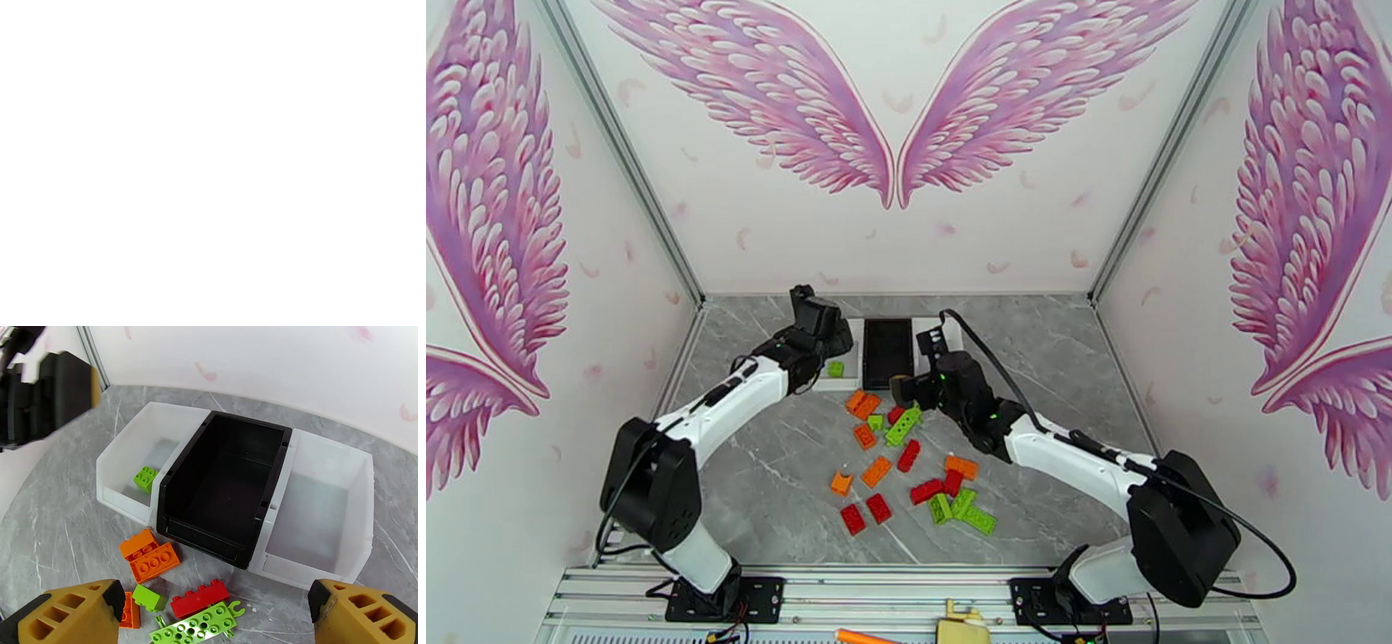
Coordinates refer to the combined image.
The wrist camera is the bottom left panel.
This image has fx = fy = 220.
> Distance from the end of the fingers to the long green lego located at 193,624, please. I need it in cm. Answer in a sentence.
The distance from the fingertips to the long green lego located at 193,624 is 14.6 centimeters.
> Give the up/down error between the gripper's forward axis and the red lego located at 201,597, measured in the wrist camera view. I need it in cm. Answer in a sentence.
In the gripper's frame, the red lego located at 201,597 sits relative to its pointing line, up or down, at 11.9 centimeters down.
> Tell me the sideways distance I'd have to cover to line up with the black tray located at 225,482. I need it in cm. Answer in a sentence.
Relative to the jaws, the side-to-side position of the black tray located at 225,482 is 1.3 centimeters right.
> Quick check: fingertips to the black tray located at 225,482, along the approach axis, how far? I need it in cm. Answer in a sentence.
The along-axis distance from the fingertips to the black tray located at 225,482 works out to 23.5 centimeters.
